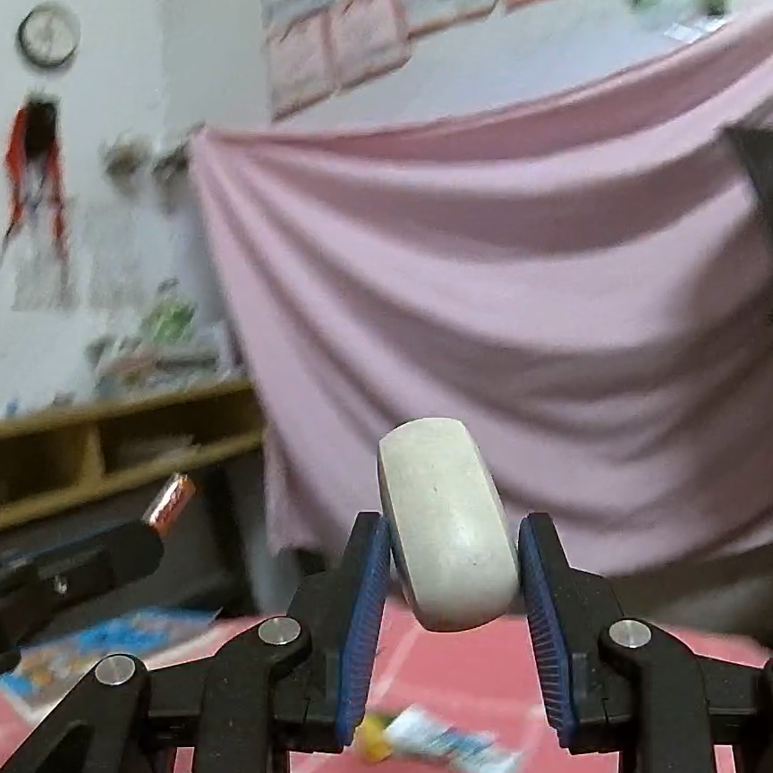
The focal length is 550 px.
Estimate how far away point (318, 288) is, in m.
1.156
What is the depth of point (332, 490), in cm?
113.9
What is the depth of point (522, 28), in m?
1.009
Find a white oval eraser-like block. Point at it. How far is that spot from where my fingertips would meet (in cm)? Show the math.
Where the fingertips would meet: pixel (449, 536), depth ~ 12.9 cm
White oval eraser-like block: pixel (443, 508), depth ~ 11.3 cm
Forward = object depth - fingertip depth = 11.3 - 12.9 = -1.6 cm
Right of the fingertips ~ -0.2 cm
Down from the fingertips ~ -1.1 cm
Straight-line distance = sqrt(forward**2 + right**2 + down**2) = sqrt((-1.6)**2 + (-0.2)**2 + (-1.1)**2) = 2.0 cm
